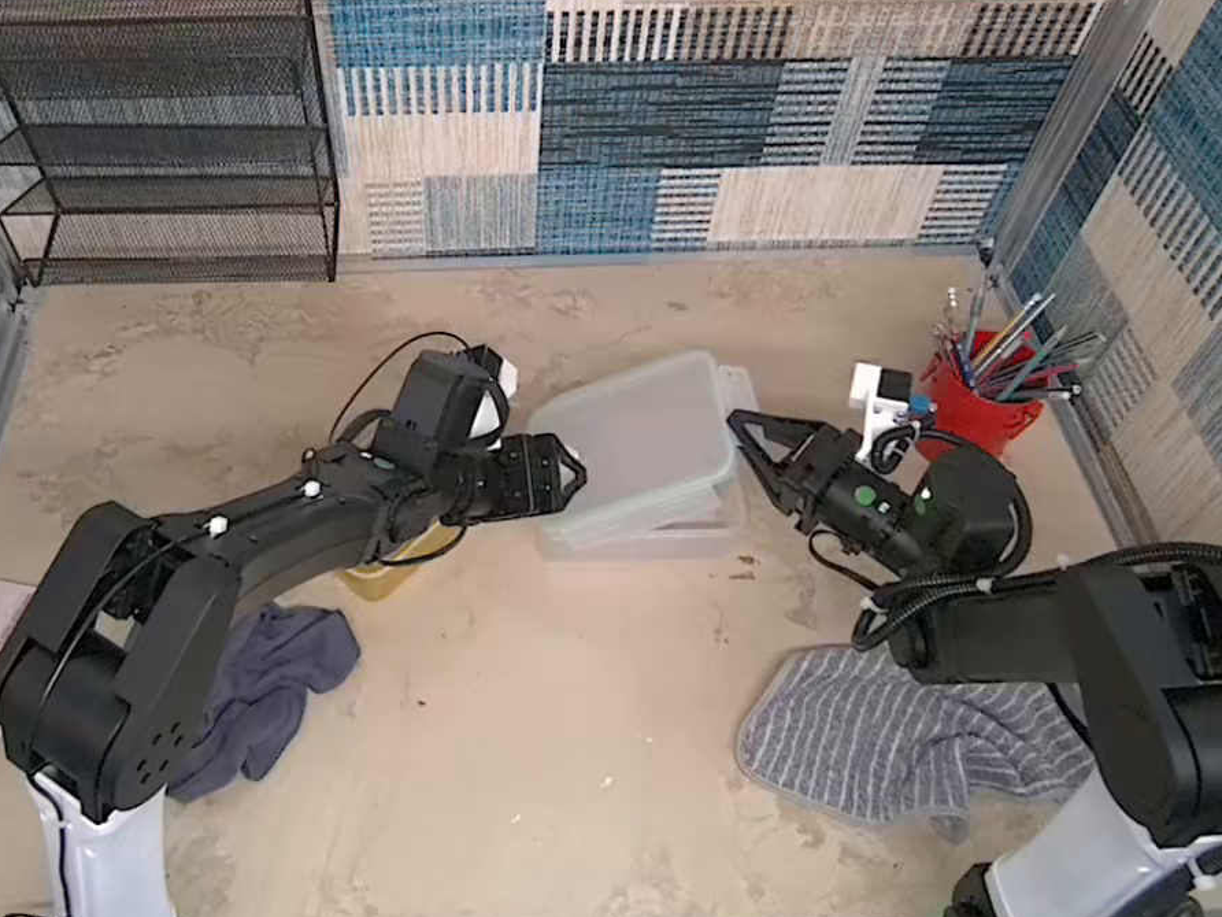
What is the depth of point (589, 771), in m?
0.861
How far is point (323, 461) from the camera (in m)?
0.708
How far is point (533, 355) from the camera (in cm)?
114.4
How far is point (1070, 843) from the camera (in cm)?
58.9
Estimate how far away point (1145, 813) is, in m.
0.492
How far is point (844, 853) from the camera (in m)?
0.823
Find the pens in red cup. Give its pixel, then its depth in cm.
(1008, 358), 100.1 cm
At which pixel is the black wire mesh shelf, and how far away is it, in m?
(117, 122), 1.111 m
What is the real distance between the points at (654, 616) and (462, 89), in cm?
56.7
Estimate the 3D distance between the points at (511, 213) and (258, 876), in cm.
73.7
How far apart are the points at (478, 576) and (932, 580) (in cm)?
39.4
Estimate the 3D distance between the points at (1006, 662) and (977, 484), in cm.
12.8
